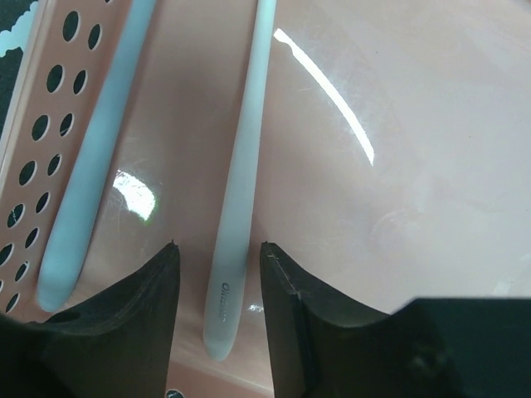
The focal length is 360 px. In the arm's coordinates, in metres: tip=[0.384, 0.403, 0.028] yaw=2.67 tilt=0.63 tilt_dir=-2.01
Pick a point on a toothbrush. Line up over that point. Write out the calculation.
Toothbrush: at (241, 166)
Going straight down, the gripper lands at: (206, 243)
Error right in the picture ≈ 0.015 m
Error up in the picture ≈ 0.032 m
Picture right, in the arm's axes = (cos(yaw), sin(yaw)) = (cos(2.67), sin(2.67)) = (-0.891, 0.454)
Picture up, in the arm's axes = (-sin(yaw), cos(yaw)) = (-0.454, -0.891)
Move = error right × picture right + error up × picture up = 0.015 × (-0.891, 0.454) + 0.032 × (-0.454, -0.891) = (-0.028, -0.022) m
Goal = tip + move = (0.384, 0.403) + (-0.028, -0.022) = (0.356, 0.381) m
Distance to move = √((-0.028)² + (-0.022)²) = 0.036 m
Already lined up (within 0.02 m)? 0.036 ≥ 0.02, so no
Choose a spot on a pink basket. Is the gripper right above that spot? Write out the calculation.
Pink basket: at (55, 124)
Going straight down, the gripper lands at: (206, 243)
Error right in the picture ≈ -0.042 m
Error up in the picture ≈ 0.050 m
Picture right, in the arm's axes = (cos(yaw), sin(yaw)) = (cos(2.67), sin(2.67)) = (-0.891, 0.454)
Picture up, in the arm's axes = (-sin(yaw), cos(yaw)) = (-0.454, -0.891)
Move = error right × picture right + error up × picture up = -0.042 × (-0.891, 0.454) + 0.050 × (-0.454, -0.891) = (0.015, -0.064) m
Goal = tip + move = (0.384, 0.403) + (0.015, -0.064) = (0.399, 0.339) m
Distance to move = √(0.015² + (-0.064)²) = 0.066 m
Lined up (within 0.02 m)? 0.066 ≥ 0.02, so no
